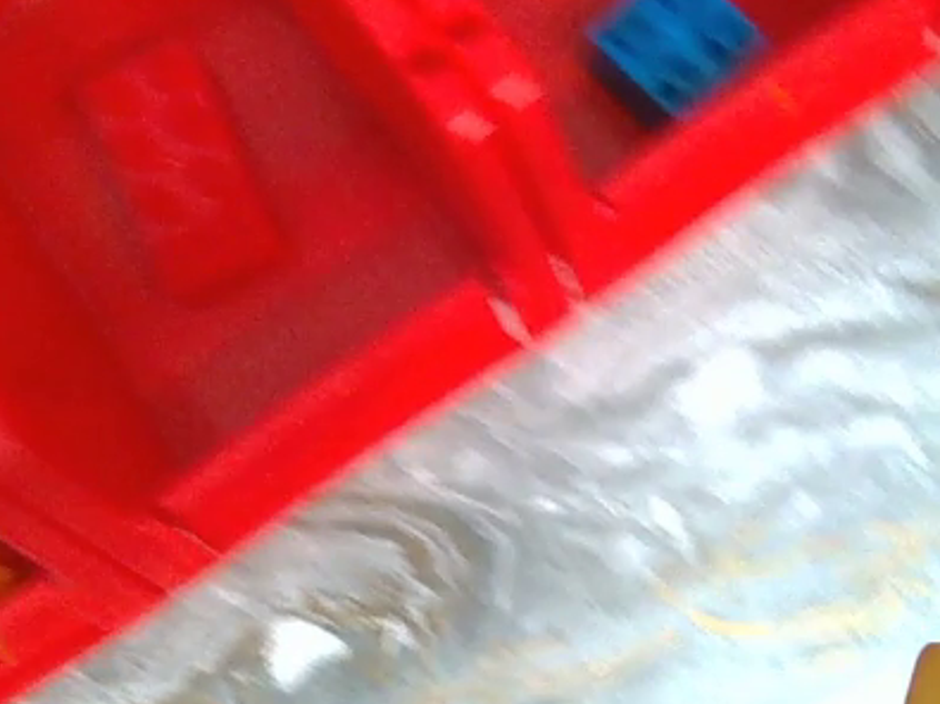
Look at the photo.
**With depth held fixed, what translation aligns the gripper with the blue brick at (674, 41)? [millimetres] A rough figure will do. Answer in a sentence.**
For a straight-on approach to the blue brick at (674, 41), shift the end effector 61 mm to the right and 41 mm up.

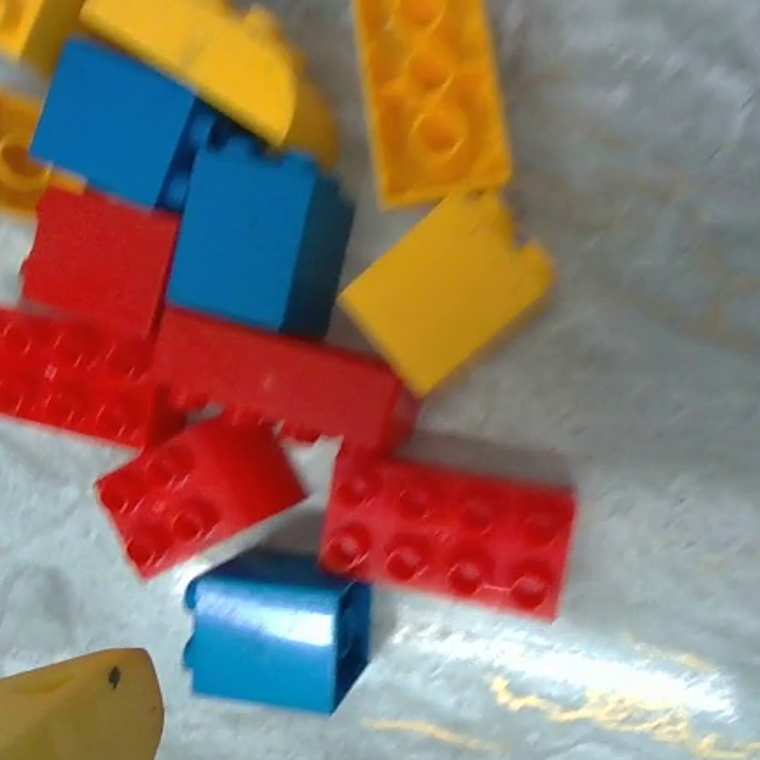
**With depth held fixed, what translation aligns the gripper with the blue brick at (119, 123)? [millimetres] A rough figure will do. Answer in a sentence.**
For a straight-on approach to the blue brick at (119, 123), shift the end effector 85 mm to the left and 67 mm up.

